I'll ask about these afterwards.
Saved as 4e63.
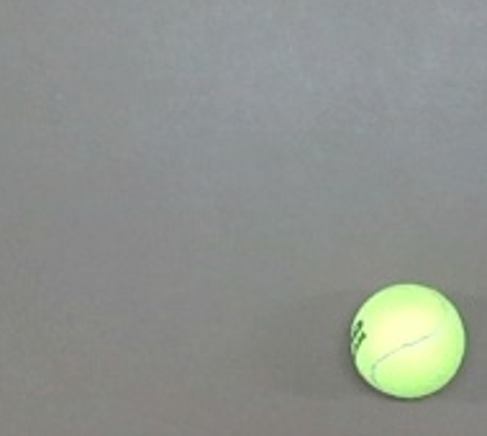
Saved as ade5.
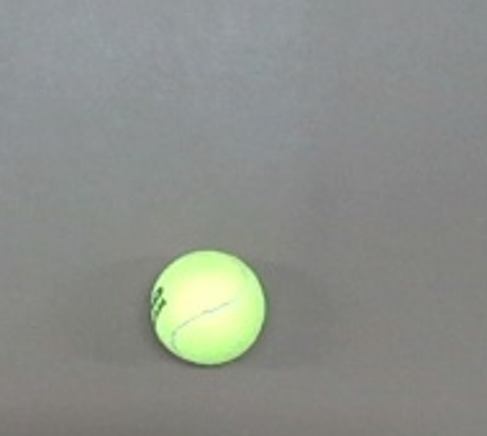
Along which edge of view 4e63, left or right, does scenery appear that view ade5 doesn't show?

Left

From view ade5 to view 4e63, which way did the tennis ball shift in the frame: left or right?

Right

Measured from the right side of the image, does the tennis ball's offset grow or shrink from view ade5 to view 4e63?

Shrink

